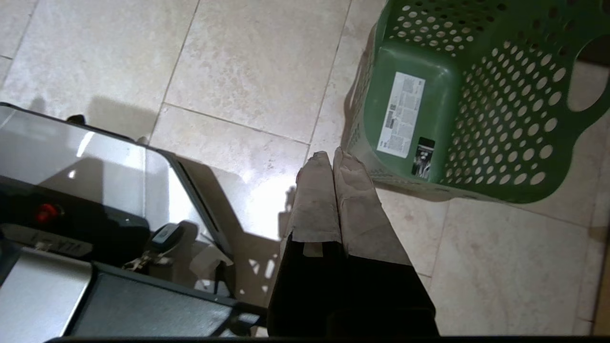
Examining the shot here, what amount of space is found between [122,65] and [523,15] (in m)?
0.785

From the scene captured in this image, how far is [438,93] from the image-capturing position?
70.3cm

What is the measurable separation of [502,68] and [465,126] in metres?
0.127

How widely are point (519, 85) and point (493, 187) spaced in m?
0.180

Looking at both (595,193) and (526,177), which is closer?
(526,177)

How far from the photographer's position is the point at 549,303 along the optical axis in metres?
0.661

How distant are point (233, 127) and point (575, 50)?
588 mm

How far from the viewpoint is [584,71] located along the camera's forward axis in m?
0.731

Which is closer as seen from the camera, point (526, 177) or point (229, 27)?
point (526, 177)

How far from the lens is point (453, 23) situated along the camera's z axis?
0.596 m

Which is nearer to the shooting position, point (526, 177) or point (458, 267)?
point (526, 177)

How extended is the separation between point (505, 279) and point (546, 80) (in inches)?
17.04

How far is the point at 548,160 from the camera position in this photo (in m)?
0.414

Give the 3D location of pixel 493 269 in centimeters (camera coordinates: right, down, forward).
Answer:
(41.3, 21.6, 66.4)

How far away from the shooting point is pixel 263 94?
677 millimetres

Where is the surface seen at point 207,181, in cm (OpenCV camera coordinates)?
(-20.8, 2.2, 64.8)

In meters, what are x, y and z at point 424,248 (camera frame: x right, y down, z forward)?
(0.258, 0.168, 0.661)

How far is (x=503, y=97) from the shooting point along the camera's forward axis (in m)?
0.547

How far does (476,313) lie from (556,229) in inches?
10.57

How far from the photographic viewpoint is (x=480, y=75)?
62.3 centimetres

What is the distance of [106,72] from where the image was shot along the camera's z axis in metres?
0.662
